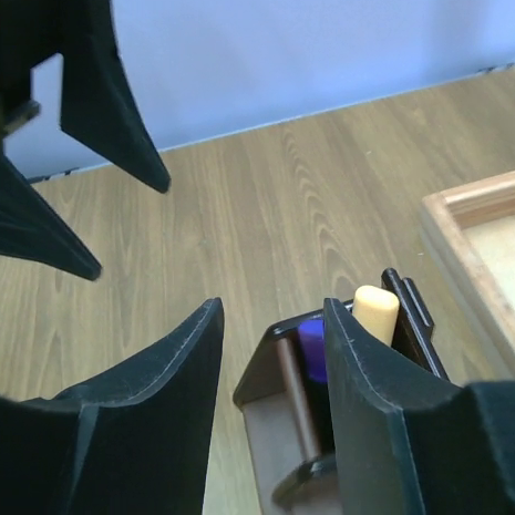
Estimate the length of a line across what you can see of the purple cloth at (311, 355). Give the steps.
Real span ≈ 3.5 cm
Edge pixels: (310, 320), (313, 380)
Span in pixels = √((313 - 310)² + (380 - 320)²) = 60 px
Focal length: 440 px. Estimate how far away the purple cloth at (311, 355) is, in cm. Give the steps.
Distance from the camera = focal length · real span / span in pixels = 440 · 3.5 / 60 = 25.7 cm
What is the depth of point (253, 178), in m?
0.518
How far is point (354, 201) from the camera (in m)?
0.476
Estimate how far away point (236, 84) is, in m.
0.572
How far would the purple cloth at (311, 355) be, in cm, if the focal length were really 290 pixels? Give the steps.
Distance from the camera = focal length · real span / span in pixels = 290 · 3.5 / 60 = 16.9 cm
